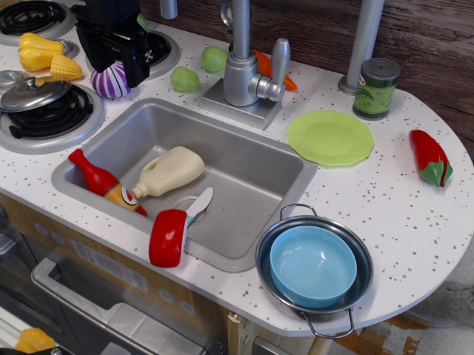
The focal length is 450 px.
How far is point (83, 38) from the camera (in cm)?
47.6
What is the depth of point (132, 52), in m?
0.448
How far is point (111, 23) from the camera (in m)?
0.442
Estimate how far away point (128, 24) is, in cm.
45.1
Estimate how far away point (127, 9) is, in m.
0.452
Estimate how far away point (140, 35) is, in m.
0.438
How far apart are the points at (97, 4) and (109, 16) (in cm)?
1.6
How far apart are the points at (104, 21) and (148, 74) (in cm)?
7.3
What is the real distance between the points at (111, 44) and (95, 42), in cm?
3.0
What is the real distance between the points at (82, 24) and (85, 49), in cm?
2.6
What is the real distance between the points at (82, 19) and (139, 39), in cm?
8.9
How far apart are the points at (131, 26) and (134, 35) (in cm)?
1.7
